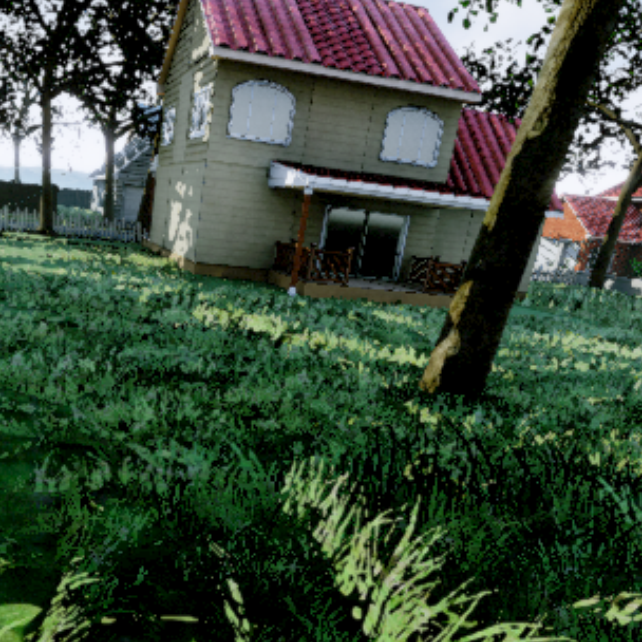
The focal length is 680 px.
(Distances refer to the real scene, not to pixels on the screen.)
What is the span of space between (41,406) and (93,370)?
4.96 feet

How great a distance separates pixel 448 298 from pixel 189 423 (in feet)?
50.6

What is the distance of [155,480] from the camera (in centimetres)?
485

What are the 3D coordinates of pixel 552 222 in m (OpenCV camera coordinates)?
(16.11, -6.72, 54.96)

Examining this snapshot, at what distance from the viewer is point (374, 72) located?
70.6 ft

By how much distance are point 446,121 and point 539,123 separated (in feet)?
48.5

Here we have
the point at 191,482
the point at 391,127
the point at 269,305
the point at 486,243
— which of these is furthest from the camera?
the point at 391,127

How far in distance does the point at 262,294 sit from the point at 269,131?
5.67 meters

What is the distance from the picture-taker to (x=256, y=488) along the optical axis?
5322mm

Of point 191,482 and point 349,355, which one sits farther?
point 349,355

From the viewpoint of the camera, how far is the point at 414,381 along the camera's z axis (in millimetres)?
9763

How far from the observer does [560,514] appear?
5460mm

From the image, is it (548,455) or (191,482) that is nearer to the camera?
(191,482)

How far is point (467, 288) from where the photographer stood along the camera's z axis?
9.44 m

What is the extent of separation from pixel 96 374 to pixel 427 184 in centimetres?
1651

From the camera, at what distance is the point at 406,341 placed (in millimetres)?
13277

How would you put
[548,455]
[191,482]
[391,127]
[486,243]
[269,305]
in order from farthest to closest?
[391,127]
[269,305]
[486,243]
[548,455]
[191,482]

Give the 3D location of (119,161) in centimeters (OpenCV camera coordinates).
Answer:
(-1538, -1188, 5052)

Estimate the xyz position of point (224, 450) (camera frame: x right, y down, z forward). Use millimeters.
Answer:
(-887, 1188, 5992)

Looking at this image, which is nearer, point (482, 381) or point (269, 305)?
point (482, 381)

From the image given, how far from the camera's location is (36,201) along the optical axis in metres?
43.7

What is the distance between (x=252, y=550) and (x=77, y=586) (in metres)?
1.11

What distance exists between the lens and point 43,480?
15.2ft
